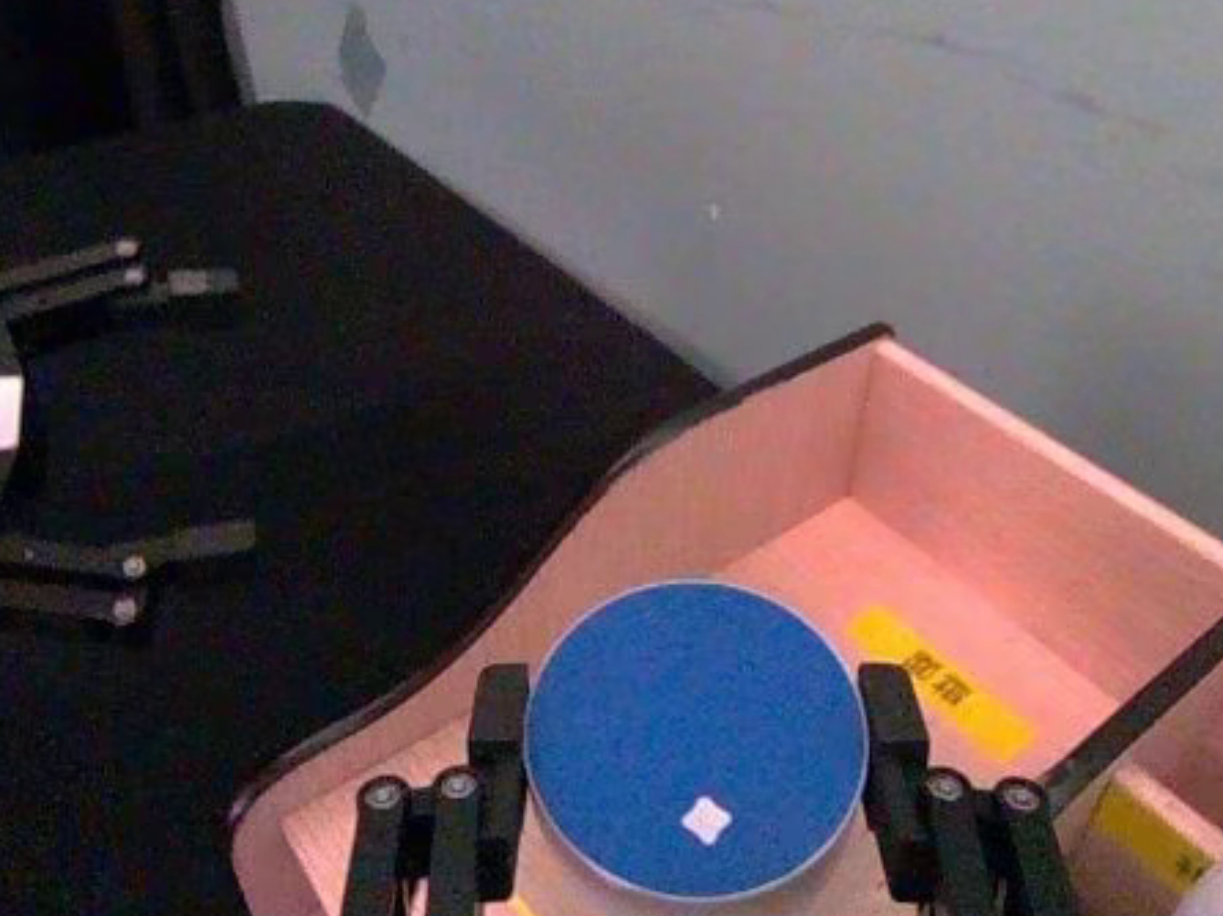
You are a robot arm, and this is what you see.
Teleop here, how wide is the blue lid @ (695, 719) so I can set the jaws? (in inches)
1.8 in

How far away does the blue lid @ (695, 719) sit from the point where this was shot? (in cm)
14.8 cm

